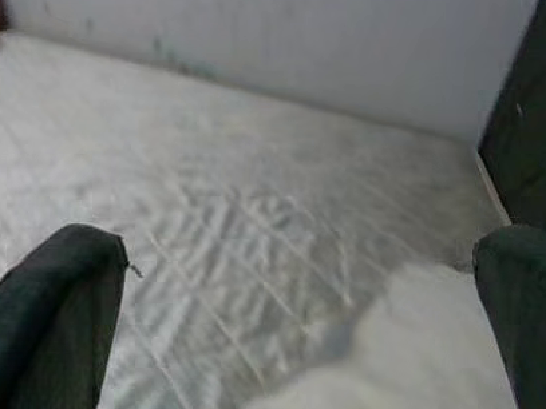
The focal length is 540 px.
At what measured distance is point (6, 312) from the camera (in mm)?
65

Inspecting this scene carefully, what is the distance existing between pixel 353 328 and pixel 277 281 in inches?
9.37

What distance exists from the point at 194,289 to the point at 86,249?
63.0 centimetres

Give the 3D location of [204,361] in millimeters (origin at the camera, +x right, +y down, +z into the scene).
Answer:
(-77, 175, 606)

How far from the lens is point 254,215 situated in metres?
0.881

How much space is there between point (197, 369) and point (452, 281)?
29.5 centimetres

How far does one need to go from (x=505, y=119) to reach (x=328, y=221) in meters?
0.536

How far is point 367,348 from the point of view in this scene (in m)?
0.471

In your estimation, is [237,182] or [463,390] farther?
[237,182]

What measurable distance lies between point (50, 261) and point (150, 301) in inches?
24.04

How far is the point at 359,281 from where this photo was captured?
78.7 cm

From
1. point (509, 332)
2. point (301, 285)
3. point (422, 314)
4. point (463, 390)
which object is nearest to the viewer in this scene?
point (509, 332)

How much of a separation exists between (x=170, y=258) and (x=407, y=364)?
0.398 meters

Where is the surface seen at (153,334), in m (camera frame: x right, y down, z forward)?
(-0.137, 0.149, 0.623)

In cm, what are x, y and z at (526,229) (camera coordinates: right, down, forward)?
(4.5, 0.4, 9.8)

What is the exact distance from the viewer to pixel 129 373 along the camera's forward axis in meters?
0.570

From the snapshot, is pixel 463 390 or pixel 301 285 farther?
pixel 301 285

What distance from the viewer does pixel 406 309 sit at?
53.9cm

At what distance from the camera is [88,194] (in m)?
0.836

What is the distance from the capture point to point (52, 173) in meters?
0.867

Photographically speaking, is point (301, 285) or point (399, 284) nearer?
point (399, 284)

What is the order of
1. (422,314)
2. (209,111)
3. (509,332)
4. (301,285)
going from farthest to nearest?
(209,111)
(301,285)
(422,314)
(509,332)

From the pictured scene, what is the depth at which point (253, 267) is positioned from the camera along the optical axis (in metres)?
0.765
